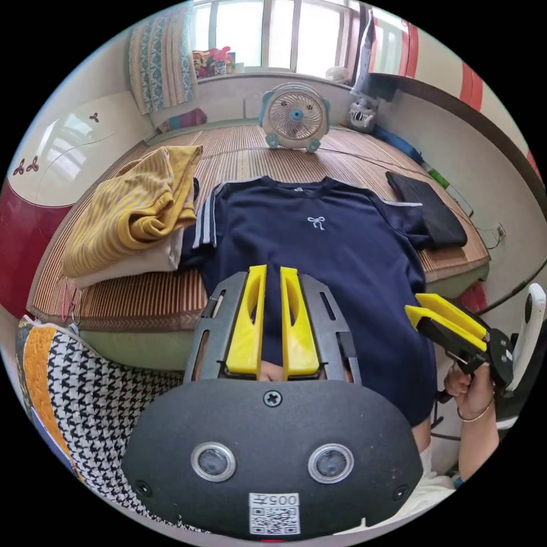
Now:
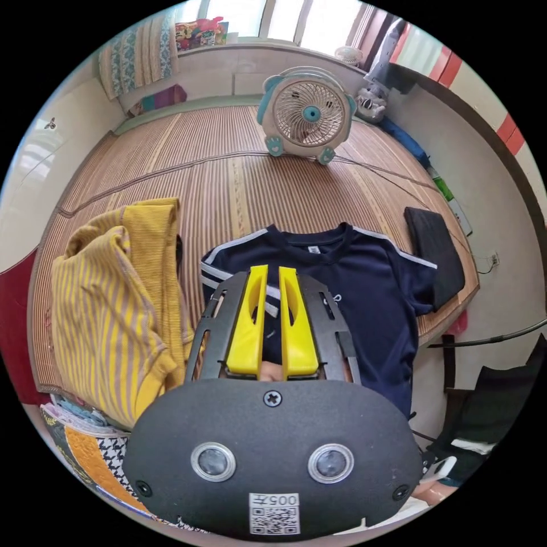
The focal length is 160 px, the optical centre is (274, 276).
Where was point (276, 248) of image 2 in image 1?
[267, 186]
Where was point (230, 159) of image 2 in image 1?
[239, 152]
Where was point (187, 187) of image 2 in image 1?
[207, 166]
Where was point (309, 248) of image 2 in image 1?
[295, 189]
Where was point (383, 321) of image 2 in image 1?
[374, 245]
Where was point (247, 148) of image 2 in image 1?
[253, 146]
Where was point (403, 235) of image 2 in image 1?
[388, 195]
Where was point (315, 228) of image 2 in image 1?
[302, 182]
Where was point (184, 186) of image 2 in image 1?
[204, 166]
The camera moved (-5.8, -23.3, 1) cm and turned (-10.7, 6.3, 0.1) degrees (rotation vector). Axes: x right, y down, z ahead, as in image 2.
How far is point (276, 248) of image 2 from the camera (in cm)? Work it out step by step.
Match in image 1: (267, 186)
Lens distortion: too large to triangulate
Depth ≈ 30.6 cm
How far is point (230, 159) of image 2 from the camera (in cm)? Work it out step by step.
Match in image 1: (239, 152)
Lens distortion: too large to triangulate
Depth ≈ 38.3 cm
